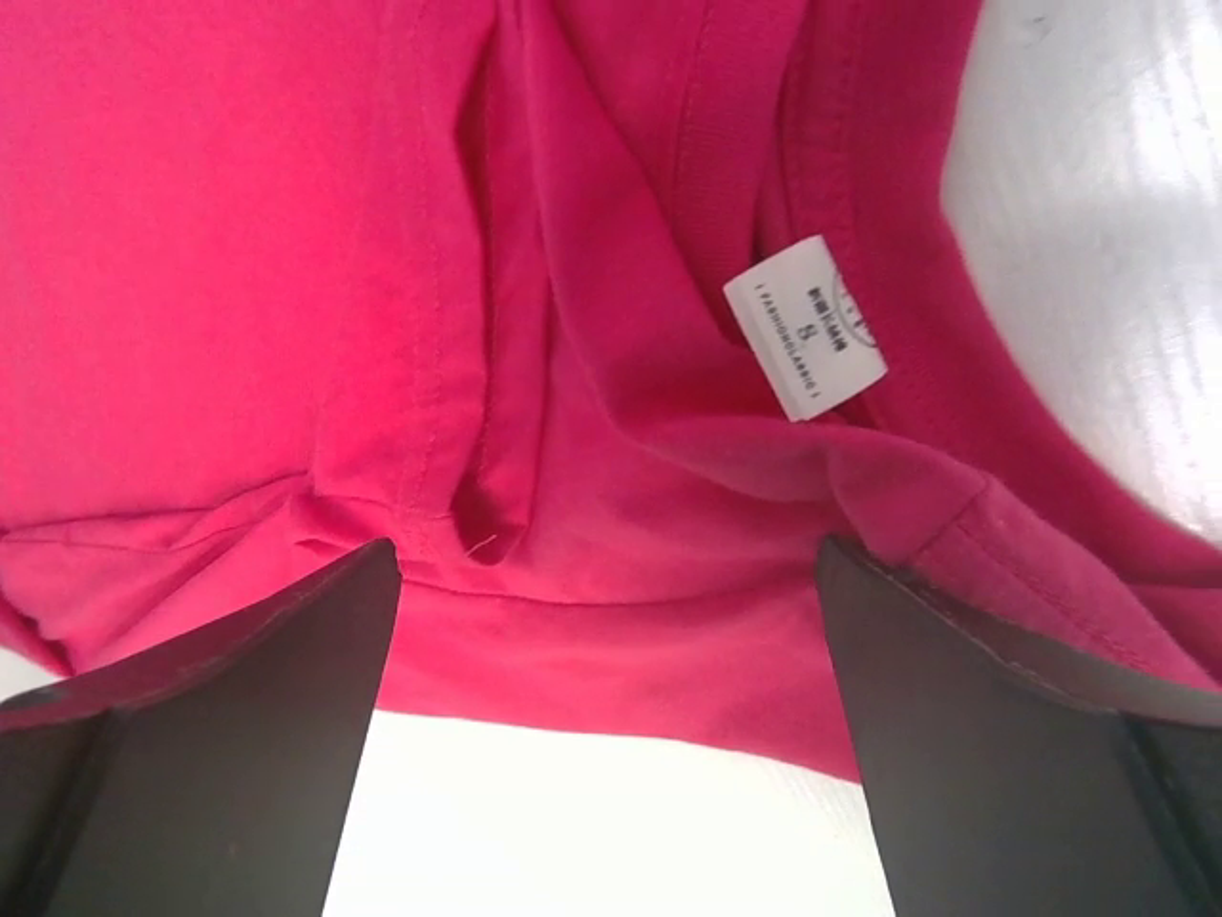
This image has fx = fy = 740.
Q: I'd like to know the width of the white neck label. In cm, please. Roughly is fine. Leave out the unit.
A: 2
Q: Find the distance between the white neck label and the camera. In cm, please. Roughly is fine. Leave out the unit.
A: 12
